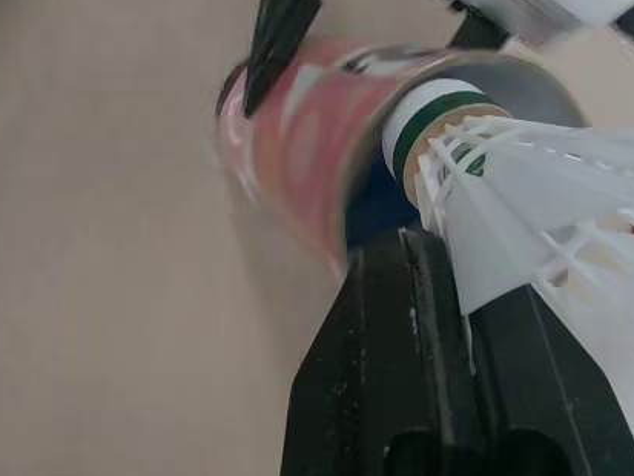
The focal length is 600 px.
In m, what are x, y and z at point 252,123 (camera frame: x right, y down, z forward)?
(-0.022, -0.040, 0.211)

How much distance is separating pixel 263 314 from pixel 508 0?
153mm

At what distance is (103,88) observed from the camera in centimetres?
22.9

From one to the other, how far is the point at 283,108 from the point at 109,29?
0.09m

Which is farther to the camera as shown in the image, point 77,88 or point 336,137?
point 77,88

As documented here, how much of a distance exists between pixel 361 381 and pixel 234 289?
0.18 meters

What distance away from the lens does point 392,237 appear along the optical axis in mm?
77

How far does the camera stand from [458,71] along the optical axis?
144 mm

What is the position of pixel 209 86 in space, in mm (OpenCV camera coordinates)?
(-45, -64, 255)

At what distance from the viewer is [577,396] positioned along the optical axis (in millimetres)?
60

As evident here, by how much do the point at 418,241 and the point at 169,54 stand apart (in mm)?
202

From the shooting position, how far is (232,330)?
0.24 m

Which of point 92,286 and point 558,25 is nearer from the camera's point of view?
point 558,25

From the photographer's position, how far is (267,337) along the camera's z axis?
24.5cm

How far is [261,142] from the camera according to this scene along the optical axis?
204 millimetres

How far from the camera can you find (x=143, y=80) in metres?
0.24

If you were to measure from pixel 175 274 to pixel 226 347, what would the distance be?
1.33 inches

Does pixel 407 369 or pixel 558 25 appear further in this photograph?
pixel 558 25

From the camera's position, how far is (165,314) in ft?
0.73

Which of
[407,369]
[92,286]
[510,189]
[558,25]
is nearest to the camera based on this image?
[407,369]

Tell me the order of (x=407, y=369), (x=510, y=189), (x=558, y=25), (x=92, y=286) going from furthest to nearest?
1. (x=92, y=286)
2. (x=558, y=25)
3. (x=510, y=189)
4. (x=407, y=369)

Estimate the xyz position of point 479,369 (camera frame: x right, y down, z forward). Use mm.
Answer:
(17, 14, 62)

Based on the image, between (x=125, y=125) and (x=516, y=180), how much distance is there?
18.0 cm
